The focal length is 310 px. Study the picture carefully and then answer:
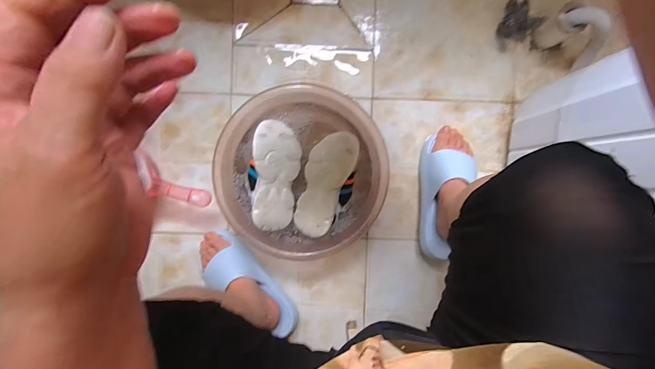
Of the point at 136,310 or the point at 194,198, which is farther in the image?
the point at 194,198

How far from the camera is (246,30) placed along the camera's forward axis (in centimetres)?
67.6

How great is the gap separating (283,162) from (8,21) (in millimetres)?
464

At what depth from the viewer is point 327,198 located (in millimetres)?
566

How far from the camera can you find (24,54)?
123 mm

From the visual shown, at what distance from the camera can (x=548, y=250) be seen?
21.9 centimetres

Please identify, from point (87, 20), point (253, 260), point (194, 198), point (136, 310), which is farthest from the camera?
point (253, 260)

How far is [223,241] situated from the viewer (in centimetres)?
65.5

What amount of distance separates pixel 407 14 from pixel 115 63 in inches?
26.71

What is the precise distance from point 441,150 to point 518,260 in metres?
0.422

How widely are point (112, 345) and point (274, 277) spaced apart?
531 millimetres

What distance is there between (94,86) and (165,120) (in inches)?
25.29

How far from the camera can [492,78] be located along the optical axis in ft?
2.191

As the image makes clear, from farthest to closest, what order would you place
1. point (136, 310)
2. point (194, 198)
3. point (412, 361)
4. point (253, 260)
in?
point (253, 260)
point (194, 198)
point (412, 361)
point (136, 310)

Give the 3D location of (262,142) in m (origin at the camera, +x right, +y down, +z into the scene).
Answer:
(-0.117, -0.076, 0.566)

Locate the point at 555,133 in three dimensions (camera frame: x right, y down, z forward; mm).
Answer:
(368, -83, 506)

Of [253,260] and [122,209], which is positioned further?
[253,260]

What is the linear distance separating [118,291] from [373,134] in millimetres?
470

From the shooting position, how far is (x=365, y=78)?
2.196ft

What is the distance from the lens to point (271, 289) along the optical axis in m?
0.630

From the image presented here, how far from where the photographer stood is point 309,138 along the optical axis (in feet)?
1.997

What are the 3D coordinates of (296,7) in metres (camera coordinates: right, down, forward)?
(-0.069, -0.385, 0.685)
